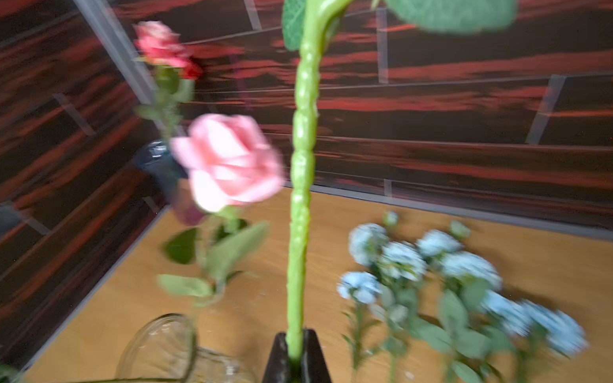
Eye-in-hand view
* **depth offset point (132, 278) relative to point (275, 327):** 157 mm
* **depth offset point (81, 214) relative to point (376, 283):** 190 mm
* **point (583, 30) depth:** 346 mm
